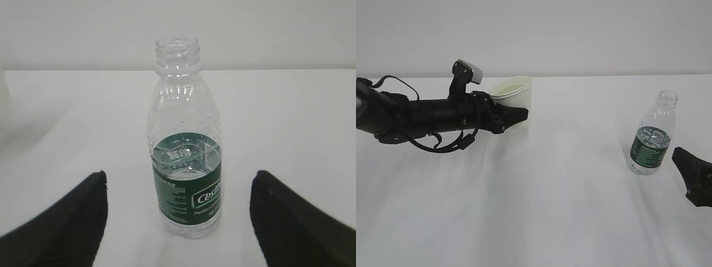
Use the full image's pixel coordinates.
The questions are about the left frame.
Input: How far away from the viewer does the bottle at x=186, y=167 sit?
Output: 0.202 meters
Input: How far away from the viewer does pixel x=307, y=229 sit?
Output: 0.074 meters
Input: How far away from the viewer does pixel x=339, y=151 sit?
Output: 0.325 meters
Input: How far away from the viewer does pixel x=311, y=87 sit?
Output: 0.450 meters
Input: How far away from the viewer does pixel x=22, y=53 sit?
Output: 0.585 meters
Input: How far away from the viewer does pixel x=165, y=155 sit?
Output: 0.204 meters
